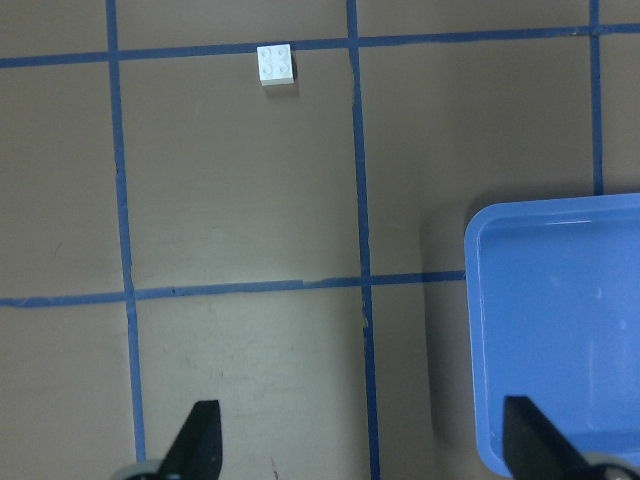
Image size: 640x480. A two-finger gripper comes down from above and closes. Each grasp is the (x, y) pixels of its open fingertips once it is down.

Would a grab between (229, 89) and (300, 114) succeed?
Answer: No

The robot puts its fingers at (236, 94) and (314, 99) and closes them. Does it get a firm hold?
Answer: No

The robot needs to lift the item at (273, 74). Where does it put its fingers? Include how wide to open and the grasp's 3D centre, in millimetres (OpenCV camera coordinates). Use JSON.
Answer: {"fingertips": [[249, 69], [302, 64]], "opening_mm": 54, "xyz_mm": [-48, -173, 463]}

